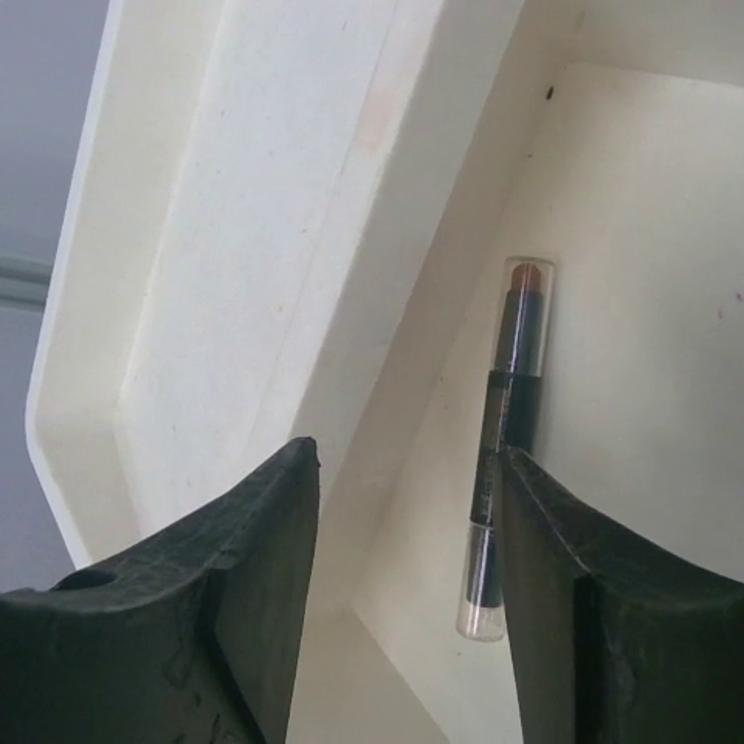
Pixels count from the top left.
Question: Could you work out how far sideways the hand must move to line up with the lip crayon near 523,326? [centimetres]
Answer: right 3.7

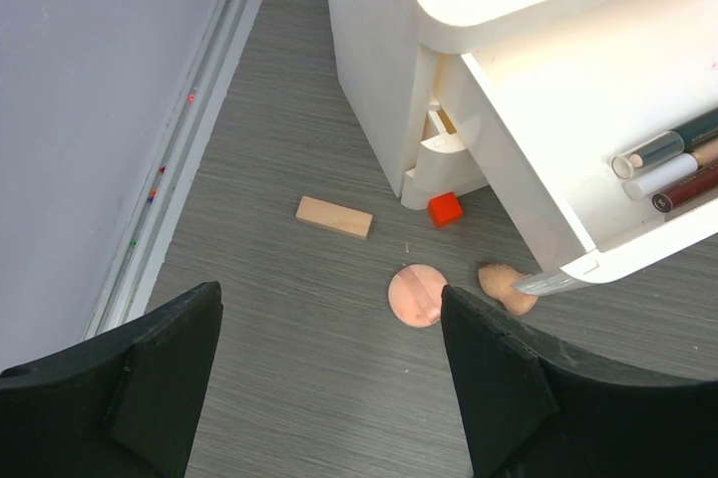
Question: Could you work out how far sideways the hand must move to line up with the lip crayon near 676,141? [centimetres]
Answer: right 20.9

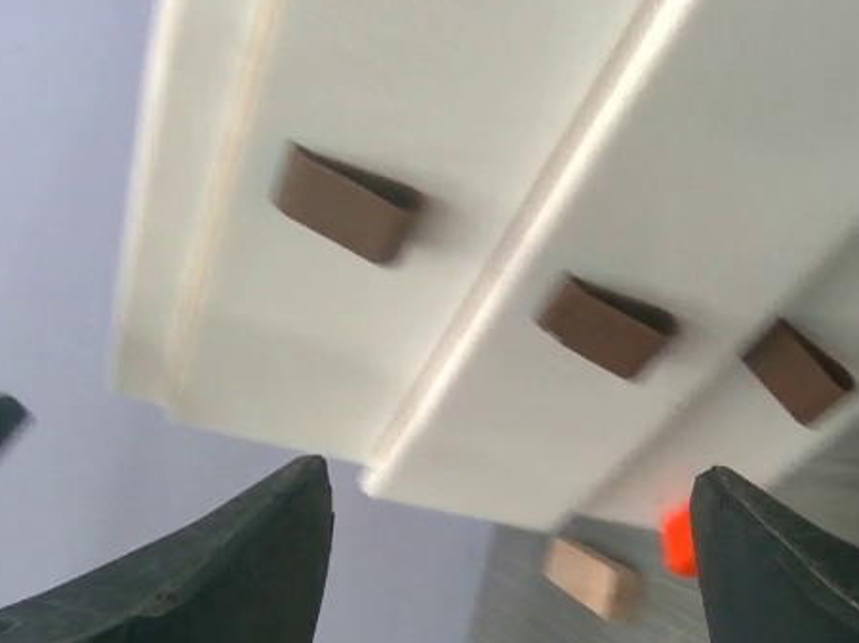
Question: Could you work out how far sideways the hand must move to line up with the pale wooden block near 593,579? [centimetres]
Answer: right 3.8

